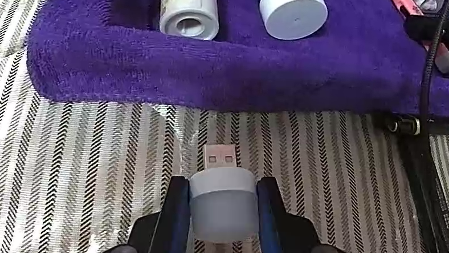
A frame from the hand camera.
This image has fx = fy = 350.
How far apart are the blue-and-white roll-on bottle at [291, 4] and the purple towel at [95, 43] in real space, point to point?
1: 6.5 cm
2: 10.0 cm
2
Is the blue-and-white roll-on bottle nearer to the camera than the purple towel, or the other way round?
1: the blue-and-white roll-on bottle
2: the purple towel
2
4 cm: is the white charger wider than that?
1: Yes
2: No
2
